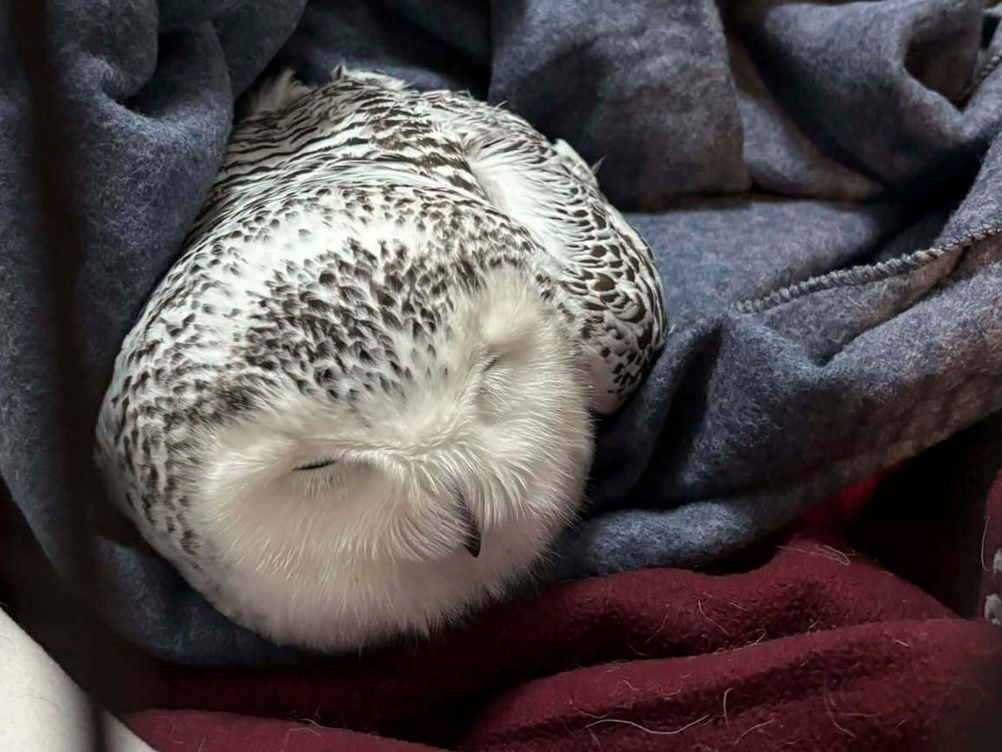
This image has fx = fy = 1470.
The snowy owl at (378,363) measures 270 millimetres across.
